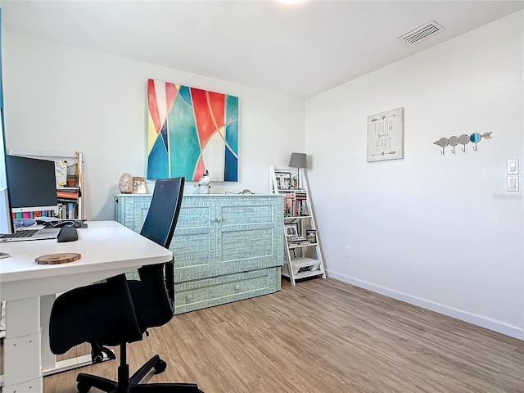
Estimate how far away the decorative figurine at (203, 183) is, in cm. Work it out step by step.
Opposite edges: (205, 169), (205, 193)
Actual size: about 24.9 cm
Size in the image = 193 - 169 = 24 px
Focal length: about 290 px
Depth = focal length * actual size / size in the image = 290 * 24.9 / 24 = 300.9 cm
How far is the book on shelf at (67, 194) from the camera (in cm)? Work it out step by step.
Opposite edges: (56, 193), (79, 194)
Actual size: about 19.2 cm
Size in the image = sqrt((79 - 56)^2 + (194 - 193)^2) = 23 px
Depth = focal length * actual size / size in the image = 290 * 19.2 / 23 = 242.1 cm
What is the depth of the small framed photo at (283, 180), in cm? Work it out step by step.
Opposite edges: (283, 172), (283, 190)
Actual size: about 23.6 cm
Size in the image = 190 - 172 = 18 px
Depth = focal length * actual size / size in the image = 290 * 23.6 / 18 = 380.2 cm
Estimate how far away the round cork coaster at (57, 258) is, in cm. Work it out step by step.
Opposite edges: (34, 261), (81, 256)
Actual size: about 14.5 cm
Size in the image = sqrt((81 - 34)^2 + (261 - 256)^2) = 47 px
Depth = focal length * actual size / size in the image = 290 * 14.5 / 47 = 89.5 cm
